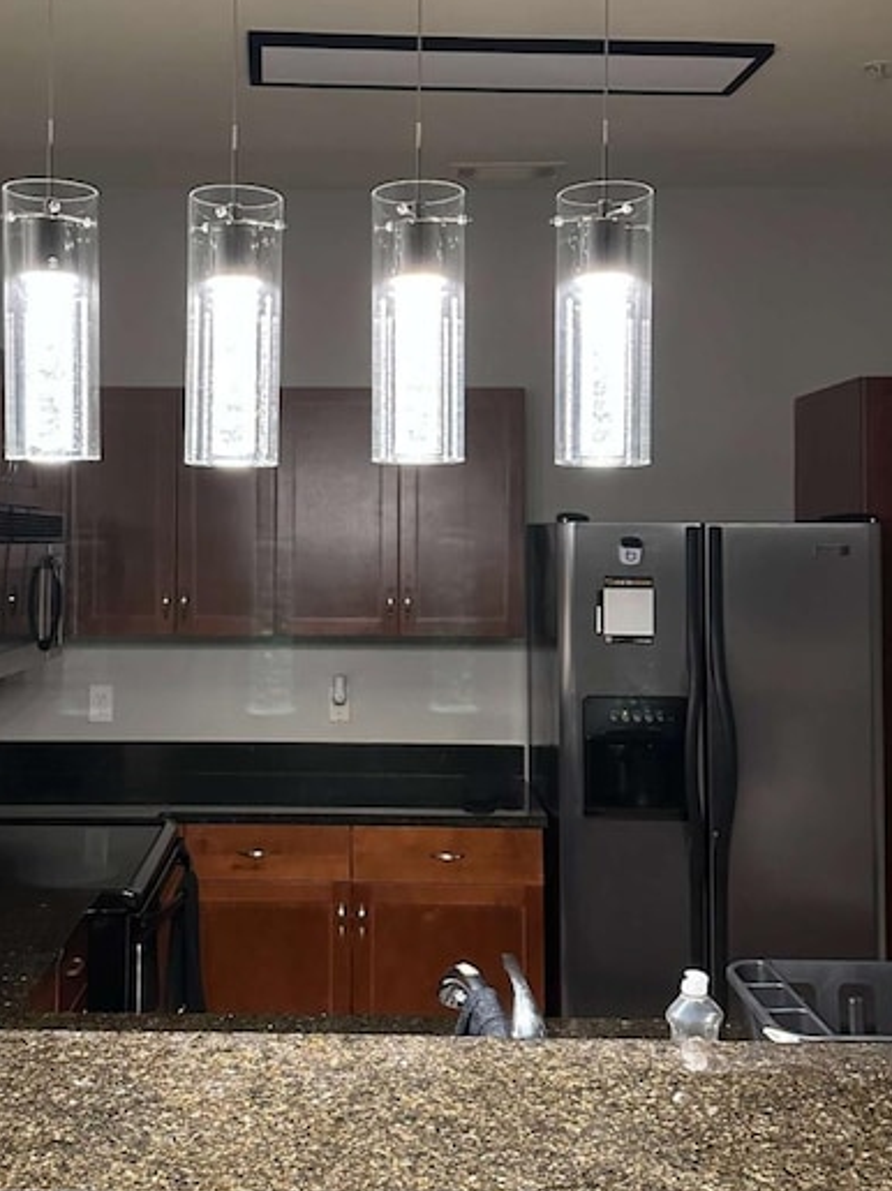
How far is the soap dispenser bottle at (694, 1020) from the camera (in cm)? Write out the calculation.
Edge pixels: (682, 975), (708, 1067)
True span ≈ 12.7 cm
Apparent span = √((708 − 682)² + (1067 − 975)²) = 96 px
Focal length ≈ 1430 px
Depth = focal length × true span ÷ apparent span = 1430 × 12.7 ÷ 96 = 189.2 cm
